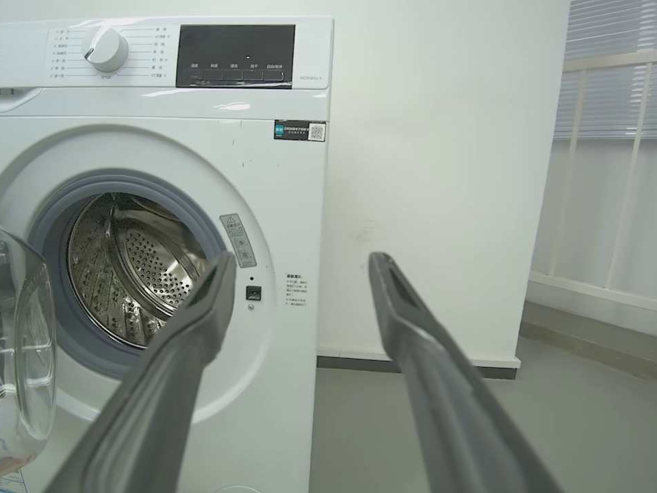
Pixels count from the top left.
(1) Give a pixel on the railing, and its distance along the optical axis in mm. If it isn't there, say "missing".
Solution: (634, 170), 1444 millimeters
